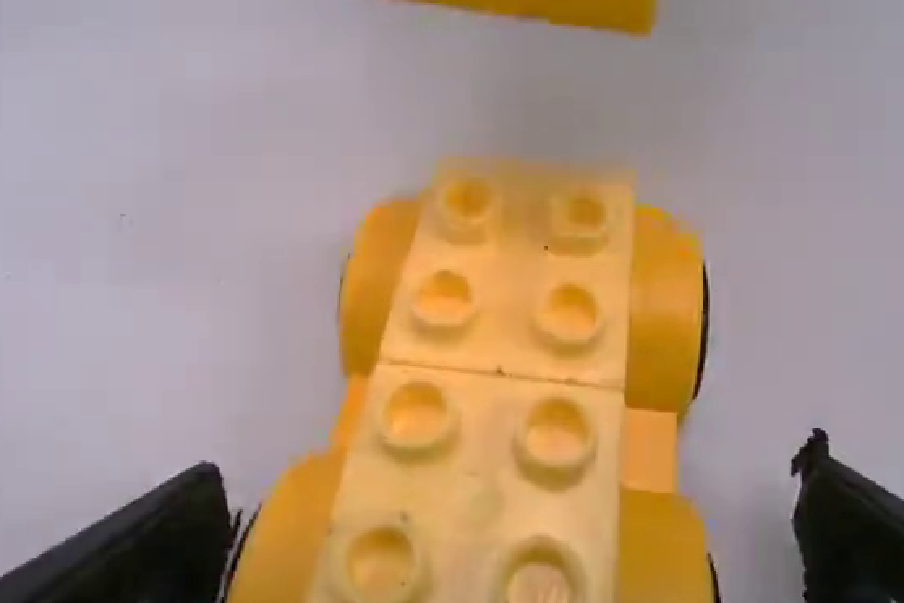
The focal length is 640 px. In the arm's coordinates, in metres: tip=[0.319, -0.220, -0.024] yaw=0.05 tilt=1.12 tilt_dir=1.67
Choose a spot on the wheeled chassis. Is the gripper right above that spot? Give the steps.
Wheeled chassis: pixel (506, 375)
Spot straight below the gripper: (512, 495)
Error right in the picture ≈ 0.001 m
Error up in the picture ≈ 0.007 m
Picture right, in the arm's axes = (cos(yaw), sin(yaw)) = (cos(0.05), sin(0.05)) = (0.999, 0.050)
Picture up, in the arm's axes = (-sin(yaw), cos(yaw)) = (-0.050, 0.999)
Move = error right · picture right + error up · picture up = 0.001 · (0.999, 0.050) + 0.007 · (-0.050, 0.999) = (0.001, 0.007) m
New position = tip + move = (0.319, -0.220) + (0.001, 0.007) = (0.320, -0.213) m
Length of the move = √(0.001² + 0.007²) = 0.007 m
Lined up (within 0.02 m)? 0.007 < 0.02, so yes
